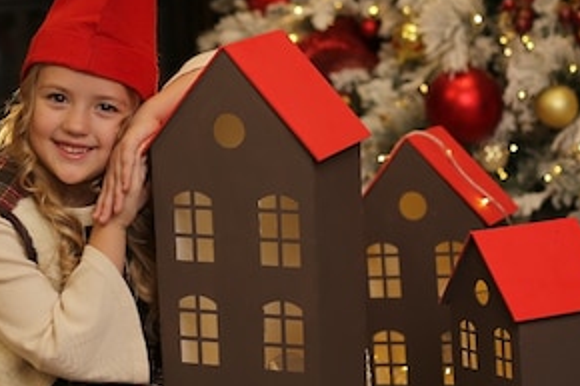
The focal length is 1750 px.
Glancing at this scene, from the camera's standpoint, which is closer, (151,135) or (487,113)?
(151,135)

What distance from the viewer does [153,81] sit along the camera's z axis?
2.56 m

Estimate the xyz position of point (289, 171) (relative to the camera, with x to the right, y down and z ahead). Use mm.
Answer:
(-1, -30, 2357)

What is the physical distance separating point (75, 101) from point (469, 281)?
24.6 inches

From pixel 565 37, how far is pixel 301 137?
1.61 m

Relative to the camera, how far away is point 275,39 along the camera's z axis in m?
2.43

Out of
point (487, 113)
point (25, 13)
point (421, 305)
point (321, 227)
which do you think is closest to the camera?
point (321, 227)

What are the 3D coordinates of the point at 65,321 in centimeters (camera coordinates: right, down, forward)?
(-31, 18, 242)

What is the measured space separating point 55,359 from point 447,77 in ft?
5.21

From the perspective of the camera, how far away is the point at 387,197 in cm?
280

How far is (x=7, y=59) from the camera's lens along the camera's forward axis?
183 inches

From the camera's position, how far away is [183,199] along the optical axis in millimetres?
2423

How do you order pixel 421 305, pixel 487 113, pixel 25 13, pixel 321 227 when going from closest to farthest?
pixel 321 227 < pixel 421 305 < pixel 487 113 < pixel 25 13

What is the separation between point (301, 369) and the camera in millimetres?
2385

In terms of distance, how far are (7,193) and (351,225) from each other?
511 millimetres

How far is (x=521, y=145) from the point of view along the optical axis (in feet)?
12.9

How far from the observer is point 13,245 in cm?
248

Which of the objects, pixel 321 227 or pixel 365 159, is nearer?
pixel 321 227

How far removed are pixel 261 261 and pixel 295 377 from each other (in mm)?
164

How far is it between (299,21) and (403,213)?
1.42 meters

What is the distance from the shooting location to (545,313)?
2406mm

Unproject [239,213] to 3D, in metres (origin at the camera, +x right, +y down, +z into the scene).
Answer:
(-0.07, 0.03, 2.39)
